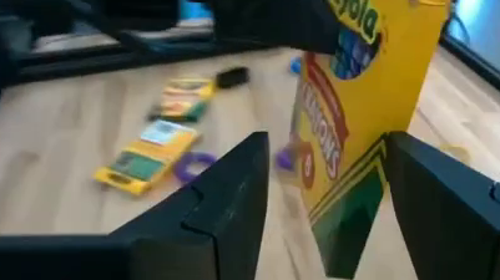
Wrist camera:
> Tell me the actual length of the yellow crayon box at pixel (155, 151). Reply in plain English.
Best guess, 4.3 inches.
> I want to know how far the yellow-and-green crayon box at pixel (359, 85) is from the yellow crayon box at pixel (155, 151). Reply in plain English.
~16.7 inches
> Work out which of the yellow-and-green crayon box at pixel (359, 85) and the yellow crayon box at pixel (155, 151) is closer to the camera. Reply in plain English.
The nearer one is the yellow-and-green crayon box.
